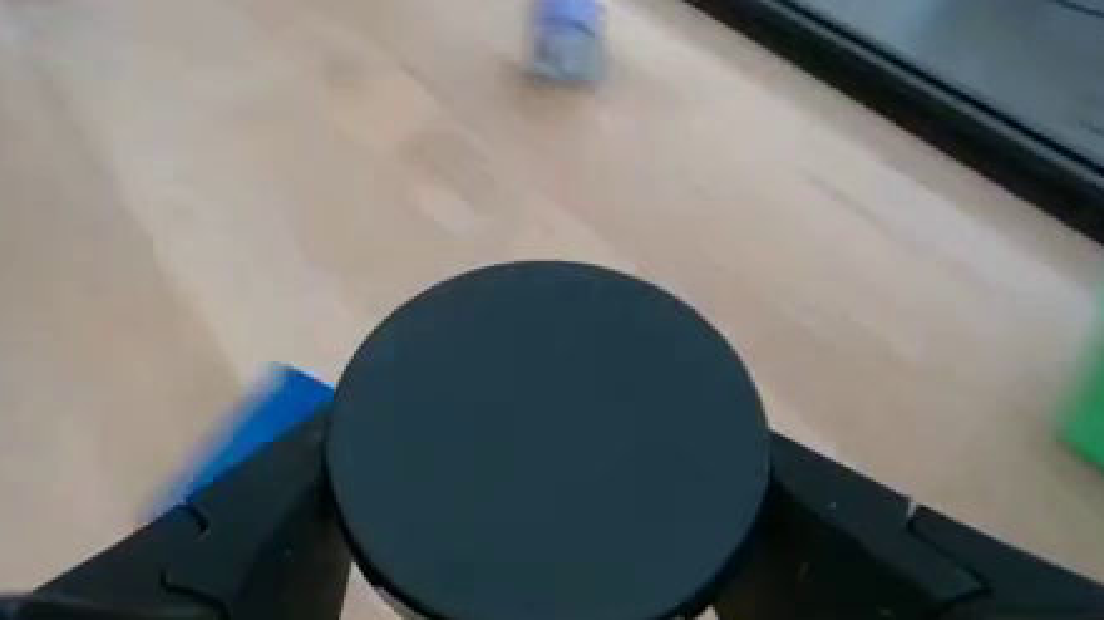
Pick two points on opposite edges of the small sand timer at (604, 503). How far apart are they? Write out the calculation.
True size ≈ 4.2 cm
Edges: (337, 503), (761, 503)
Apparent size = 761 − 337 = 424 px
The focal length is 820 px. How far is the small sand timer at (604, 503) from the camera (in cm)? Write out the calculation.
Depth = focal length × true size / apparent size = 820 × 4.2 / 424 = 8.1 cm
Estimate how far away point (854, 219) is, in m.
0.320
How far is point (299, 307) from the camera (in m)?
0.288
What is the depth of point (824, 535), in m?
0.072
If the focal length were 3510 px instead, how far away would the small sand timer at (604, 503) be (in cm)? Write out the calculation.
Depth = focal length × true size / apparent size = 3510 × 4.2 / 424 = 34.8 cm
